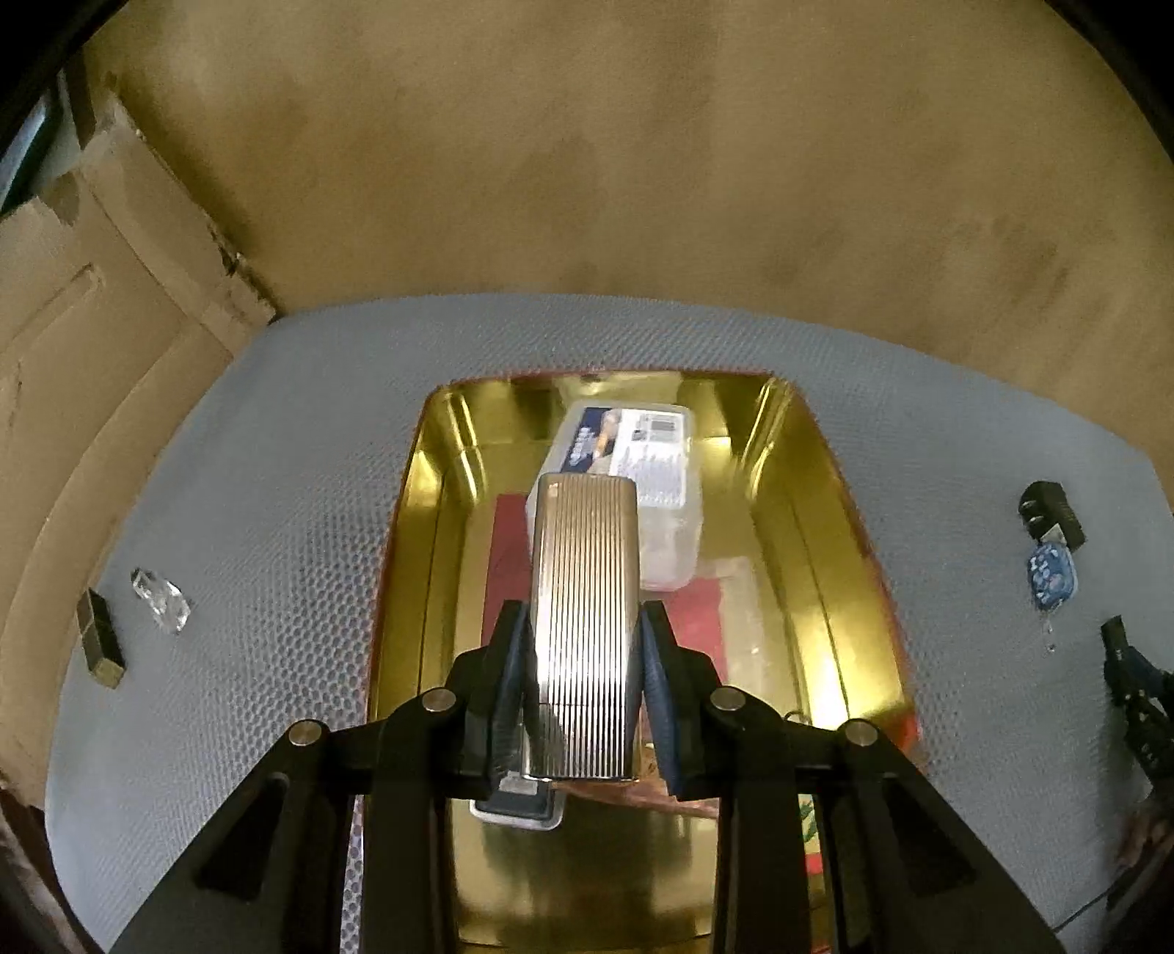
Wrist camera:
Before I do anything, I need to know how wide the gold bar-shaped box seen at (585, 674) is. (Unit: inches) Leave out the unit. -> 1.0
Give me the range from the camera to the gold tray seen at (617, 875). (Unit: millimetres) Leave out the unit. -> 134
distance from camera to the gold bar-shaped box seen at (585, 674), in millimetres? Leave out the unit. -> 104
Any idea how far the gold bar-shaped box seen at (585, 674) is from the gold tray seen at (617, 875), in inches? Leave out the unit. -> 4.7
